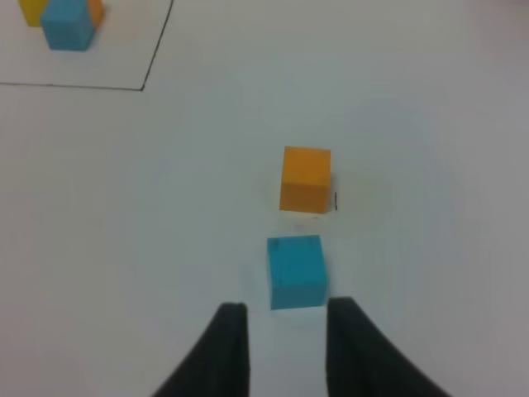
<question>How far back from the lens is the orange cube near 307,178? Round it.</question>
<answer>Somewhere near 41 cm.</answer>
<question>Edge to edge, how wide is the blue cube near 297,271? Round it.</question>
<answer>Around 4 cm, I'd say.</answer>
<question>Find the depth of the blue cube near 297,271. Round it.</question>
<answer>It's 36 cm away.</answer>
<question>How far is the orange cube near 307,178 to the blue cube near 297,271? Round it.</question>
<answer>I'd say 8 cm.</answer>
